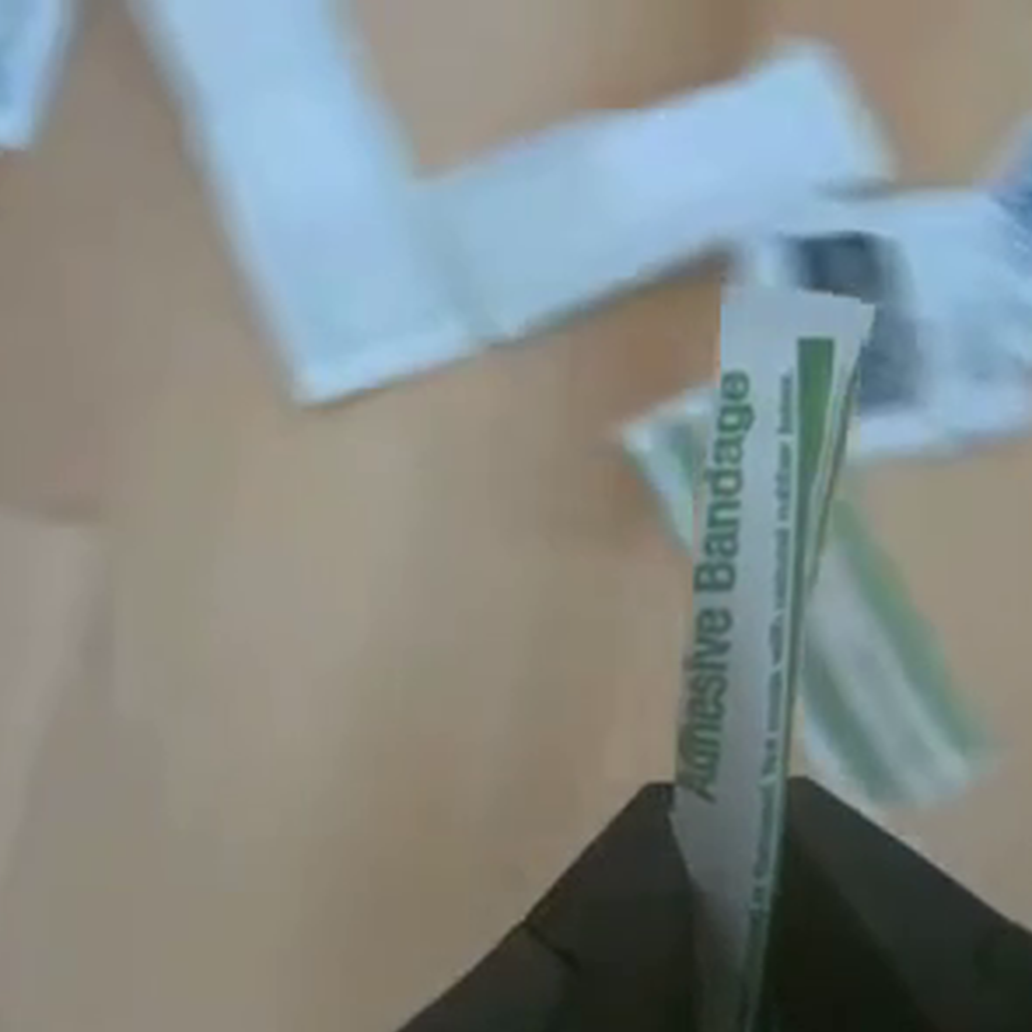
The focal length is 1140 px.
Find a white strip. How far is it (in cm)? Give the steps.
Location: (292, 124)
Endpoints: (220, 209), (401, 135)
Apparent size = √((401 − 220)² + (209 − 135)²) = 196 px
Actual size ≈ 3.6 cm
Depth = focal length × actual size ÷ apparent size = 1140 × 3.6 ÷ 196 = 20.9 cm
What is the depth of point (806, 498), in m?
0.094
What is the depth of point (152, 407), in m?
0.196
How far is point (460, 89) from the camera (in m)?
0.213
